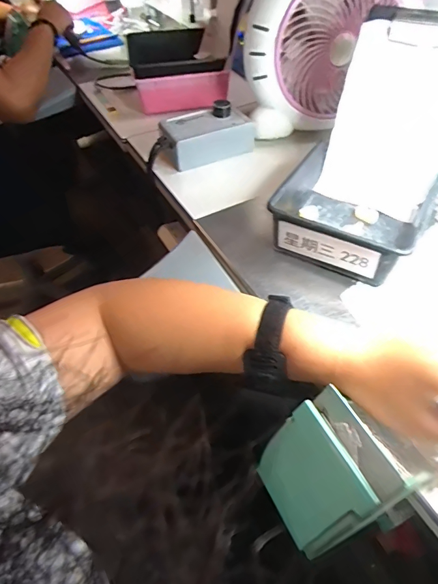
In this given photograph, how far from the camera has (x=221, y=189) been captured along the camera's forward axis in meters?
0.571

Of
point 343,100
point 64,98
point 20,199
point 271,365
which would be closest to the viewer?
point 271,365

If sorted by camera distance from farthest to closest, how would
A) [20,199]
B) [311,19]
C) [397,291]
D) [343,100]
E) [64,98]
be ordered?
1. [20,199]
2. [64,98]
3. [311,19]
4. [343,100]
5. [397,291]

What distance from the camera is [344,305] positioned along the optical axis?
42.5cm

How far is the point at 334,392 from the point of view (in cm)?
28.2

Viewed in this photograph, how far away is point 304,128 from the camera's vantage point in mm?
658

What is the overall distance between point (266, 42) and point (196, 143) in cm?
17.1

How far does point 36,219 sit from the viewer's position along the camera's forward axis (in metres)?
0.970

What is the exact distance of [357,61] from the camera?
18.70 inches

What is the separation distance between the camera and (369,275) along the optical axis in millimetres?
427

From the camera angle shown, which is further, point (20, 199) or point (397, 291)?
point (20, 199)

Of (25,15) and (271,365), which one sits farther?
(25,15)

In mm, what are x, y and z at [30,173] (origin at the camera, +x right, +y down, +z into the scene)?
(-431, -271, 907)

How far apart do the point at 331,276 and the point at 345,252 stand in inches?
1.42

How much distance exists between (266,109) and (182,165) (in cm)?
16.2

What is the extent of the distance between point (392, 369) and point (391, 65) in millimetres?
367

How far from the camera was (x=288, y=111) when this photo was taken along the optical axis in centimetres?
63.4

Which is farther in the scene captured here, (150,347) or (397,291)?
(397,291)

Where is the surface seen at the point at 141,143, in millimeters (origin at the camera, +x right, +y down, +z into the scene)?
(-136, -262, 700)

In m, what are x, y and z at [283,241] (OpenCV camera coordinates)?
(0.075, -0.059, 0.464)

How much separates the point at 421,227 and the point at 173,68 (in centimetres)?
47.8

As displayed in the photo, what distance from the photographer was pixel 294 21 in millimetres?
549

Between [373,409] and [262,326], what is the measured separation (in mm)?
109
